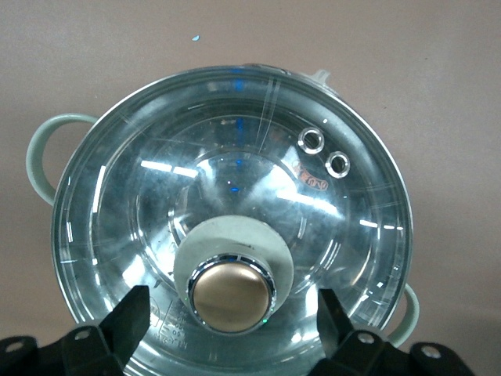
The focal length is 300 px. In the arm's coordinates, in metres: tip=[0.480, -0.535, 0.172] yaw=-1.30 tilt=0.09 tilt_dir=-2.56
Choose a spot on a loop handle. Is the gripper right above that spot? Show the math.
Loop handle: at (41, 147)
Where the gripper would land: (233, 306)
Error right in the picture ≈ -0.130 m
Error up in the picture ≈ 0.086 m
Picture right, in the arm's axes = (cos(yaw), sin(yaw)) = (cos(-1.30), sin(-1.30)) = (0.267, -0.964)
Picture up, in the arm's axes = (-sin(yaw), cos(yaw)) = (0.964, 0.267)
Move = error right × picture right + error up × picture up = -0.130 × (0.267, -0.964) + 0.086 × (0.964, 0.267) = (0.048, 0.148) m
New position = tip + move = (0.480, -0.535) + (0.048, 0.148) = (0.528, -0.387) m
Length of the move = √(0.048² + 0.148²) = 0.156 m
Lined up (within 0.02 m)? 0.156 ≥ 0.02, so no
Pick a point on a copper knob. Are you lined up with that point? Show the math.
Copper knob: at (232, 295)
Where the gripper would land: (233, 306)
Error right in the picture ≈ 0.000 m
Error up in the picture ≈ 0.016 m
Picture right, in the arm's axes = (cos(yaw), sin(yaw)) = (cos(-1.30), sin(-1.30)) = (0.267, -0.964)
Picture up, in the arm's axes = (-sin(yaw), cos(yaw)) = (0.964, 0.267)
Move = error right × picture right + error up × picture up = 0.000 × (0.267, -0.964) + 0.016 × (0.964, 0.267) = (0.015, 0.004) m
New position = tip + move = (0.480, -0.535) + (0.015, 0.004) = (0.495, -0.531) m
Length of the move = √(0.015² + 0.004²) = 0.016 m
Lined up (within 0.02 m)? 0.016 < 0.02, so yes
